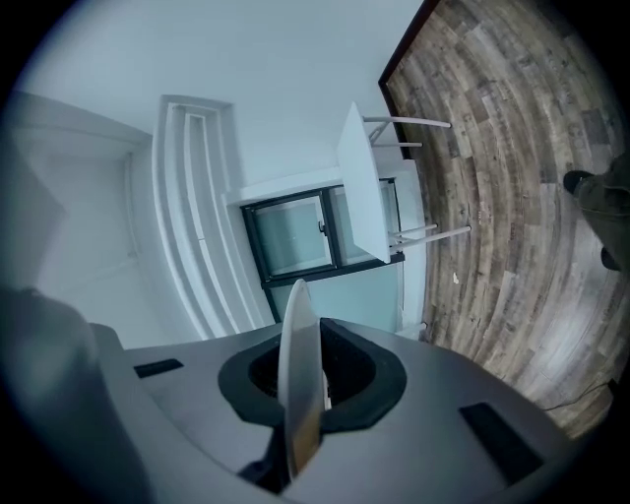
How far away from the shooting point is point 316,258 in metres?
1.644

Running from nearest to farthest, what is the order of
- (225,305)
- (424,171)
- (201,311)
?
(201,311), (424,171), (225,305)

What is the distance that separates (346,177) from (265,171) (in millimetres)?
676

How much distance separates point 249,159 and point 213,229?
0.713m

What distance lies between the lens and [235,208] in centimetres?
132.8

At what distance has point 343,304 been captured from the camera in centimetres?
176.6

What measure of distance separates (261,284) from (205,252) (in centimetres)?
69.5

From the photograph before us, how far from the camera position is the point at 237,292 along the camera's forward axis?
136.5 centimetres

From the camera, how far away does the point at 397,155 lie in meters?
1.127

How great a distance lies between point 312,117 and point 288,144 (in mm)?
324

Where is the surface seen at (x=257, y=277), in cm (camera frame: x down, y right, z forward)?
(31.6, -65.7, 155.2)

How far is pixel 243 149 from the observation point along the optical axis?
1.095m

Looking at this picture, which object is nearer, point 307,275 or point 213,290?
point 213,290

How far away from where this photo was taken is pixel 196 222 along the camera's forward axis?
3.505 feet

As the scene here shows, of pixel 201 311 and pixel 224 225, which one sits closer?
pixel 201 311

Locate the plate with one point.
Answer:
(297, 375)

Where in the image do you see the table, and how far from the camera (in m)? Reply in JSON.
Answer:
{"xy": [359, 188], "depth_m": 0.795}

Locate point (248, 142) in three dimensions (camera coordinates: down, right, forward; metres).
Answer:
(-0.937, -0.607, 1.083)

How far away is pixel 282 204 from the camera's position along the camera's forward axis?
149.7 cm
